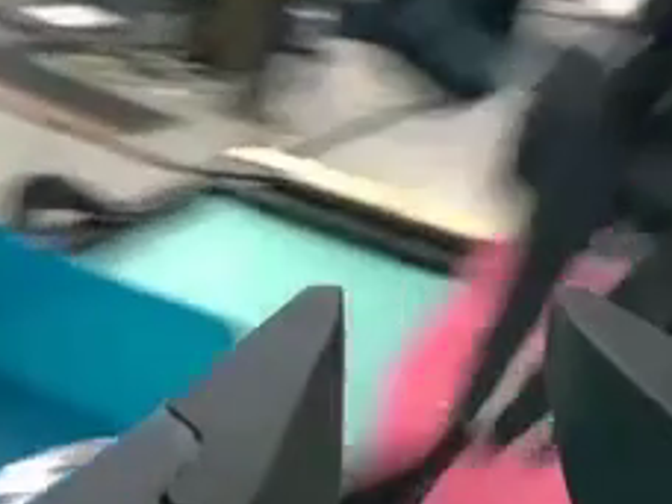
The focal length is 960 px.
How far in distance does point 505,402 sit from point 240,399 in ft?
0.510

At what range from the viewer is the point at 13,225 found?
633 millimetres

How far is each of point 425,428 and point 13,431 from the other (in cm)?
18.7

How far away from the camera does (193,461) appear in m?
0.068

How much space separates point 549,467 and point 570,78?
0.220 metres

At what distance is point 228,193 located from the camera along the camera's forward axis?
779 mm

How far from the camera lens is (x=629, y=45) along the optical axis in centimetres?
22.3

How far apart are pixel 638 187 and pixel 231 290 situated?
0.430 metres

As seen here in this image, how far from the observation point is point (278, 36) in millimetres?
4021

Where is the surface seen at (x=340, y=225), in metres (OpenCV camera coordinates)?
(0.004, -0.022, 0.757)

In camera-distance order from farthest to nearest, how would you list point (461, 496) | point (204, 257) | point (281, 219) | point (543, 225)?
point (281, 219) → point (204, 257) → point (461, 496) → point (543, 225)

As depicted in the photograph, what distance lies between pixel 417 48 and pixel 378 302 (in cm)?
41.3

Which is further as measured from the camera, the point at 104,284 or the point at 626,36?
the point at 104,284

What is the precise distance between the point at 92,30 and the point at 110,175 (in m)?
1.664

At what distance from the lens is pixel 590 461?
0.092 meters

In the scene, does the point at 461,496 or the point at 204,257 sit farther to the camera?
the point at 204,257

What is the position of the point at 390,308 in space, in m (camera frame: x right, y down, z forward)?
(0.037, 0.037, 0.654)

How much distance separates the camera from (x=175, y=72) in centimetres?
451.3

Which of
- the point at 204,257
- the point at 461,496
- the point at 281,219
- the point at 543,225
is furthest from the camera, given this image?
the point at 281,219

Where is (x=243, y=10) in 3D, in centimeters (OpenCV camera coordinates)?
(-41.5, -108.3, 419.7)

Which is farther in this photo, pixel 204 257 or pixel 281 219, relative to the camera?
pixel 281 219

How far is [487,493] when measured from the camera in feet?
1.365

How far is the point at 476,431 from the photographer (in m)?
0.219
